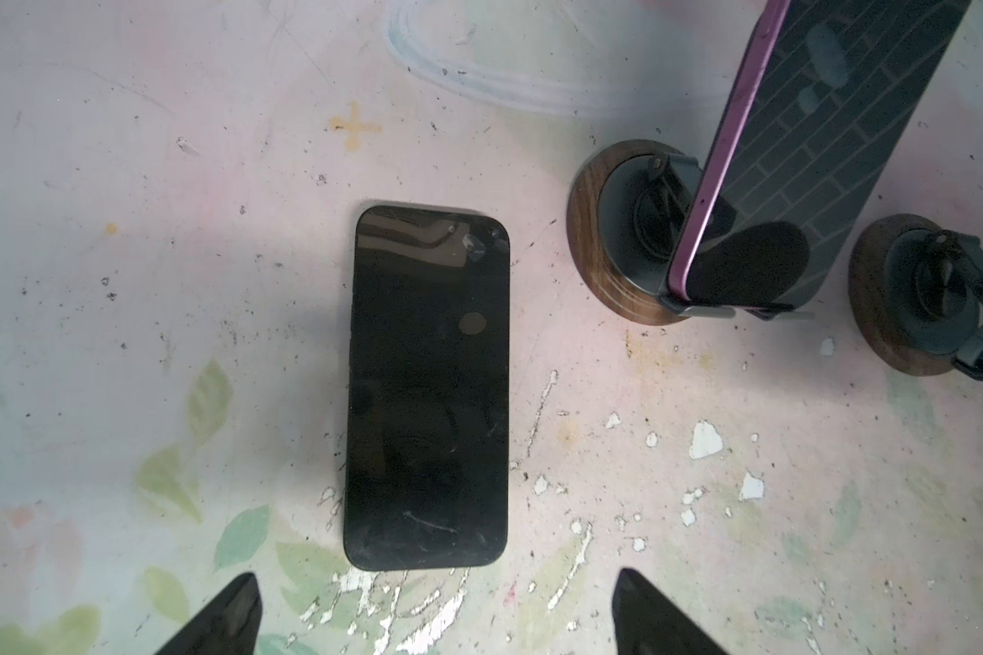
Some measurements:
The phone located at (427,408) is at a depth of 18 cm.
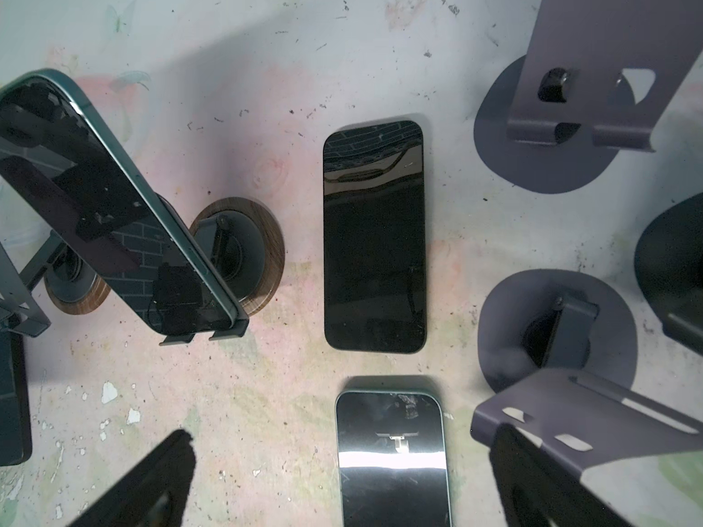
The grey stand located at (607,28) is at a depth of 12 cm.
